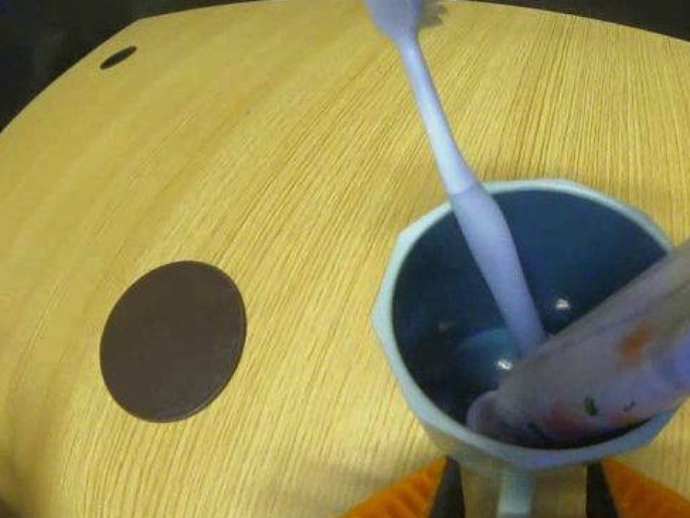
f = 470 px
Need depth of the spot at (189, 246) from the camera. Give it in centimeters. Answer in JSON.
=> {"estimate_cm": 25.2}
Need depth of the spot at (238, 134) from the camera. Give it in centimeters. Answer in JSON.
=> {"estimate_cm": 30.6}
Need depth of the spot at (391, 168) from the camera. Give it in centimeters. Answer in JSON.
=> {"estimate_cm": 25.4}
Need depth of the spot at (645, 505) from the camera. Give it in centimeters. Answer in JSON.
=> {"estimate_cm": 8.5}
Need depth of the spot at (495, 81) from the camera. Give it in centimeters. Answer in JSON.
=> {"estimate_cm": 29.5}
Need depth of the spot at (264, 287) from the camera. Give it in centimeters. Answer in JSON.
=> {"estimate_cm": 22.3}
